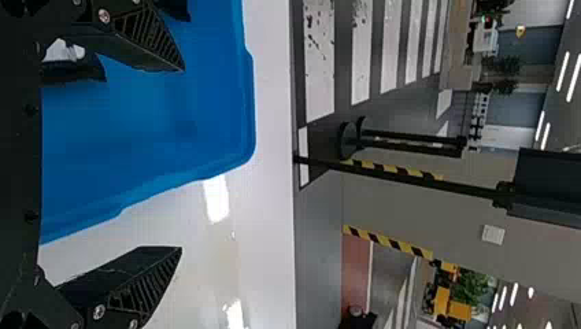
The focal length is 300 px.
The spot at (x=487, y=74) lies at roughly 10.3 m from the camera.
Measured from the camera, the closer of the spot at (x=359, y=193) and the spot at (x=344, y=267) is the spot at (x=359, y=193).
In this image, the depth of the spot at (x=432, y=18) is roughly 4.5 m.
